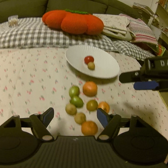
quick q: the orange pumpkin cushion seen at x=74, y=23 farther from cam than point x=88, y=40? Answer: No.
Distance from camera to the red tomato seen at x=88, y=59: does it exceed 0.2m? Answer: Yes.
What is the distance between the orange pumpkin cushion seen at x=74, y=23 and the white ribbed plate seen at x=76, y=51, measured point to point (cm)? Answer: It comes to 14.6cm.
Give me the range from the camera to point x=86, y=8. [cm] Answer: That's 70.4cm.
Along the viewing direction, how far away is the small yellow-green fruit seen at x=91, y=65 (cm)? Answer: 34.0cm.
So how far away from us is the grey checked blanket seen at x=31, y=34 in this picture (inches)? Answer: That's 14.1in.
